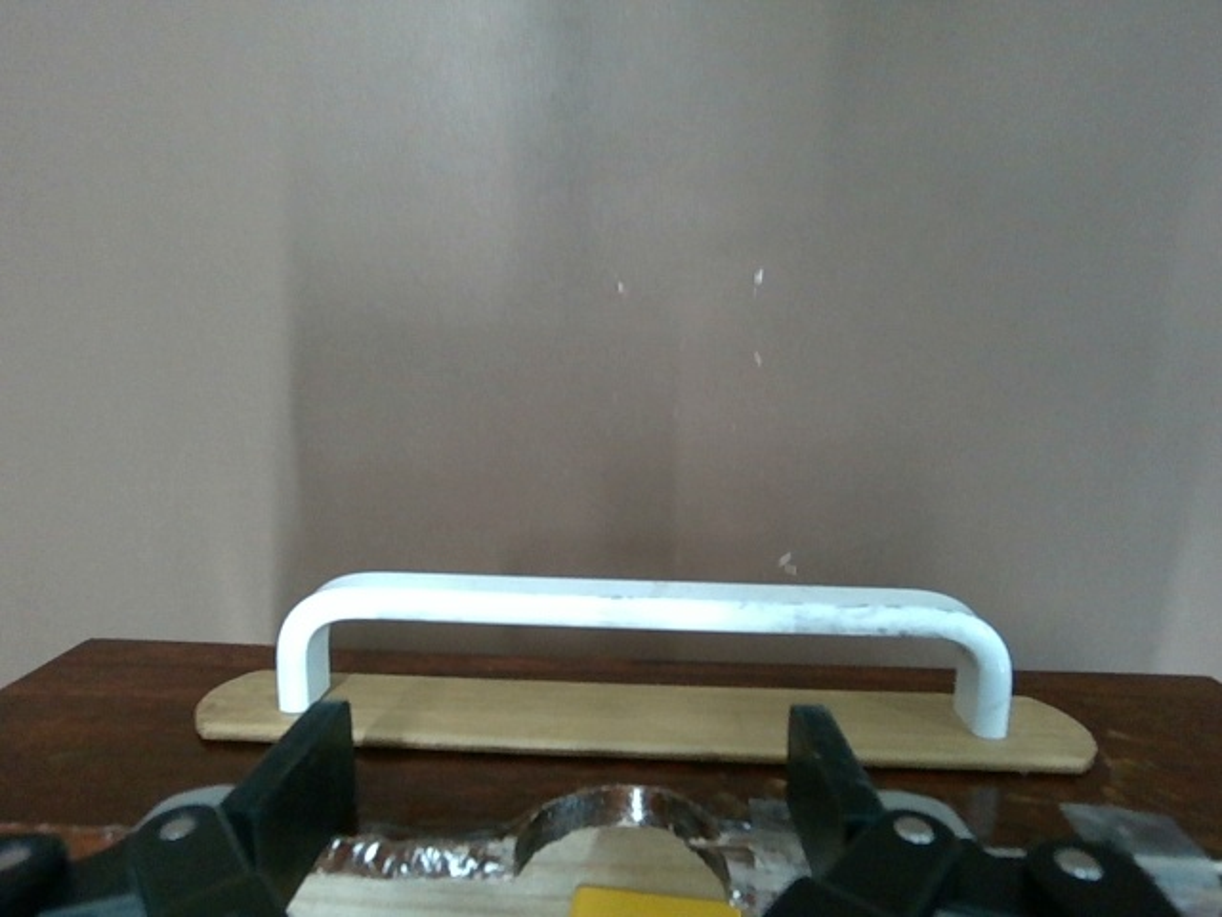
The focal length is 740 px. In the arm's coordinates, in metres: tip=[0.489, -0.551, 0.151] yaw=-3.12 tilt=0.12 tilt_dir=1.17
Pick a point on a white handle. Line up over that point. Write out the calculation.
White handle: pixel (640, 608)
Going straight down, the gripper lands at: (611, 536)
Gap right in the image ≈ 0.014 m
Gap up in the image ≈ 0.017 m, after correcting for the viewing angle (in raw pixels, the point is below the landing spot)
Image right, in the arm's axes = (cos(yaw), sin(yaw)) = (cos(-3.12), sin(-3.12)) = (-1.000, -0.022)
Image up, in the arm's axes = (-sin(yaw), cos(yaw)) = (0.022, -1.000)
Move = gap right × image right + gap up × image up = 0.014 × (-1.000, -0.022) + 0.017 × (0.022, -1.000) = (-0.014, -0.017) m
Goal = tip + move = (0.489, -0.551) + (-0.014, -0.017) = (0.475, -0.568) m
Length of the move = √((-0.014)² + (-0.017)²) = 0.022 m
Lined up before moving (within 0.02 m)? 0.022 ≥ 0.02, so no
